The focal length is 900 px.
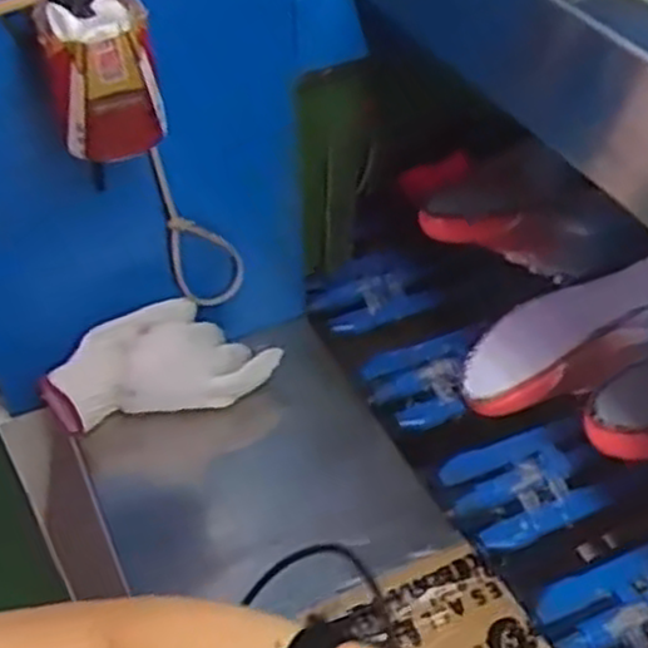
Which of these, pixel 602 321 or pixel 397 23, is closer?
pixel 397 23

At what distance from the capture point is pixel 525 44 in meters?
0.687

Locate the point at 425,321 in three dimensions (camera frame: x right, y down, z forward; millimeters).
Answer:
(103, -2, 910)

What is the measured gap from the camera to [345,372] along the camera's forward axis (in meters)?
0.921

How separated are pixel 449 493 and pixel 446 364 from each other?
0.140 m

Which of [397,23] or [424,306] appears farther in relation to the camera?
[424,306]

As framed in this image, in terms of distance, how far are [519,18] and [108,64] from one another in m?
0.309

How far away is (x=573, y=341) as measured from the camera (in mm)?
775

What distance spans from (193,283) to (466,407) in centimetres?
26.3

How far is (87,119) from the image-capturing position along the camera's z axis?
0.559 meters

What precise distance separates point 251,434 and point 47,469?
0.185 meters

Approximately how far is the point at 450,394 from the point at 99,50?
43.5 centimetres

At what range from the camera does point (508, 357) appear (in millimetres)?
786

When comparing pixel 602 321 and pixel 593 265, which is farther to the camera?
pixel 593 265

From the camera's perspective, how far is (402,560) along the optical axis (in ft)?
2.147

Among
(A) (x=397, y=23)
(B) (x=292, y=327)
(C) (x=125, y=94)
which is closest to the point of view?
(C) (x=125, y=94)

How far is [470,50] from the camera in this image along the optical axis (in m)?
0.707

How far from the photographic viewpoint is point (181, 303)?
762 mm

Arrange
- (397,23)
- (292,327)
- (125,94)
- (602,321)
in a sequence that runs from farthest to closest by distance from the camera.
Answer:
(292,327), (602,321), (397,23), (125,94)

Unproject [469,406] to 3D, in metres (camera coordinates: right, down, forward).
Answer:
(0.127, 0.072, 0.778)

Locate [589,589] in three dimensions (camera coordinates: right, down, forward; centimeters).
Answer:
(20.2, 20.2, 67.1)

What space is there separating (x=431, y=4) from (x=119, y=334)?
350 mm

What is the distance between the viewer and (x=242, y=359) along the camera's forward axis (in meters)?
0.749
